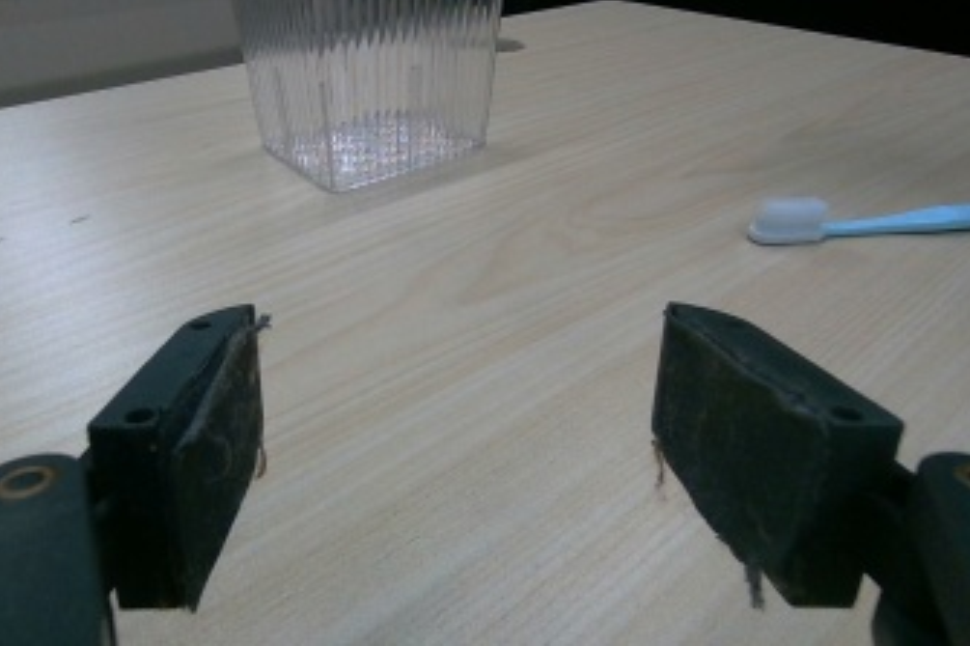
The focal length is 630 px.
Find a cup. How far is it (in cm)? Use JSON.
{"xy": [369, 65], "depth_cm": 26.6}
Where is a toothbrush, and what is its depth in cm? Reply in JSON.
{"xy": [884, 224], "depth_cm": 25.7}
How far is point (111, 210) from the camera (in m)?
0.28
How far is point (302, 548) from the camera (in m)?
0.14
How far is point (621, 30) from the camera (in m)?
0.57
